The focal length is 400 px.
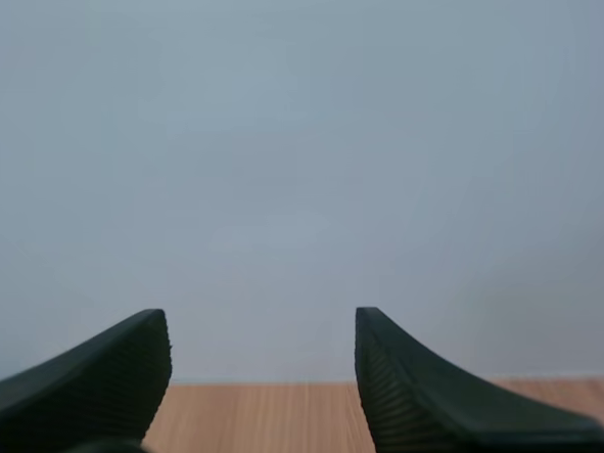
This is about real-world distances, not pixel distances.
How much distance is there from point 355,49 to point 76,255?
234 mm

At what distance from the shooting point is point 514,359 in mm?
357

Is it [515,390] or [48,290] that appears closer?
[48,290]

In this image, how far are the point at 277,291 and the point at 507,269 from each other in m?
0.167

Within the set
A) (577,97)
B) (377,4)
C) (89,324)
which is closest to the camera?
(377,4)

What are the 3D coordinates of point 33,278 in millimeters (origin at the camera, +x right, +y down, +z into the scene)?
(-204, 40, 301)

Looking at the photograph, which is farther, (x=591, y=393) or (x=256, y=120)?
(x=591, y=393)

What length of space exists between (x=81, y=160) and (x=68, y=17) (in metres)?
0.080

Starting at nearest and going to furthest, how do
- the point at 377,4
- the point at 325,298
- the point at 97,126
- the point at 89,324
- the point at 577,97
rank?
the point at 377,4 → the point at 577,97 → the point at 97,126 → the point at 325,298 → the point at 89,324

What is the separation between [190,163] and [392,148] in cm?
11.7

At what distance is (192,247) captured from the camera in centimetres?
27.4

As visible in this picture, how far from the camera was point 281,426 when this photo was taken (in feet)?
1.179

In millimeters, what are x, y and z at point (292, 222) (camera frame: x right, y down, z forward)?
(-6, -3, 256)

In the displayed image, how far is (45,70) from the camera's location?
203 millimetres

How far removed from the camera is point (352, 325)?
0.329 metres

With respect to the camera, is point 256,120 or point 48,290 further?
point 48,290

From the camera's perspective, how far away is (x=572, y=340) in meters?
0.335

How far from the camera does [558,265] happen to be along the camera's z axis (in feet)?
0.905

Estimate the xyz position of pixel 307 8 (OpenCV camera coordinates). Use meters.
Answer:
(0.002, -0.099, 0.179)

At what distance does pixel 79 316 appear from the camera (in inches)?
13.09

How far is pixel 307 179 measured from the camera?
23.7cm

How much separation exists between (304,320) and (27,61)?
0.249 m

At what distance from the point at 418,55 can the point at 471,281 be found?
172 millimetres
